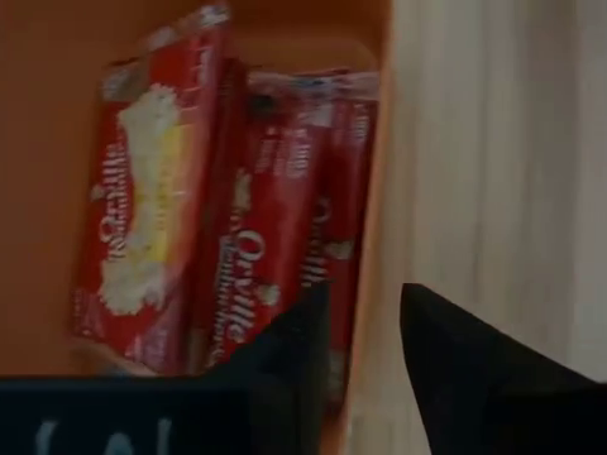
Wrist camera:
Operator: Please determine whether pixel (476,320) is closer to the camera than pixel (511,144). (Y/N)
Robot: Y
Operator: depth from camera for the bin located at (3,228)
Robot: 8.4 inches
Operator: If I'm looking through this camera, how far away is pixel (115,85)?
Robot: 9.1 inches
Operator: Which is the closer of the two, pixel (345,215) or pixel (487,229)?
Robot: pixel (345,215)
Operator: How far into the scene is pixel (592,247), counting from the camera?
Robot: 8.7 inches
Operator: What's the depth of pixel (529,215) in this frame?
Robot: 9.1 inches
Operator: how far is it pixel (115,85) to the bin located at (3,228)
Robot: 3.7 inches
